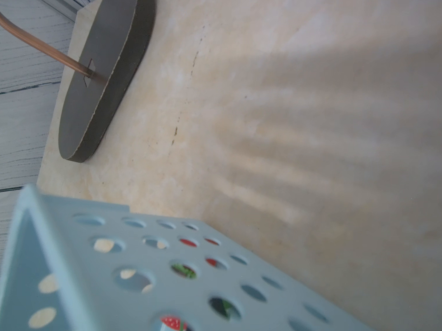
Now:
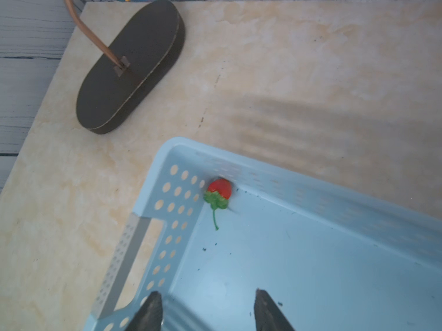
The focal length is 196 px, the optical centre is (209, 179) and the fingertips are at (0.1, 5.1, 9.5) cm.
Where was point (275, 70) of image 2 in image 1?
[289, 14]
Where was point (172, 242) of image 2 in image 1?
out of view
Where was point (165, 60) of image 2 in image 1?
[127, 52]
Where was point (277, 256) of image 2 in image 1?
out of view
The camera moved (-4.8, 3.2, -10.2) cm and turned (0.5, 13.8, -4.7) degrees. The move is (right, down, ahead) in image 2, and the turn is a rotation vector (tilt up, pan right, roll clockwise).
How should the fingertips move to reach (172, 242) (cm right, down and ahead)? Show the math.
In image 1: out of view, so can't triangulate
Depth ~ 18.8 cm
Right of the camera ~ -3.6 cm
Down from the camera ~ 5.6 cm
Offset = (right, down, depth) - fingertips = (-3.6, 5.6, 18.8) - (0.1, 5.1, 9.5) = (-3.7, 0.5, 9.3) cm
Between the fingers? no
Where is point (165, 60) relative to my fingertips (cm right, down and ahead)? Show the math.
In image 1: (127, 52)
Lens distortion: small
With the camera's turn undone = (127, 52) rotated by (-0.5, -13.8, 4.7) degrees = (78, 28)
Disparity in x = 78 - 165 = -87 px
Pixels from centre = 78 - 209 = -131 px
Depth = (focal length * move right - pixels from centre * move ahead) / disparity = (196 * (-4.8) - (-131) * (-10.2)) / (-87) = (-940.8 - 1336.2) / (-87) = -2277 / (-87) = 26.2 cm
Right of the camera ~ -5.9 cm
Down from the camera ~ -14.8 cm
Offset = (right, down, depth) - fingertips = (-5.9, -14.8, 26.2) - (0.1, 5.1, 9.5) = (-6.0, -19.9, 16.7) cm
Between the fingers? no
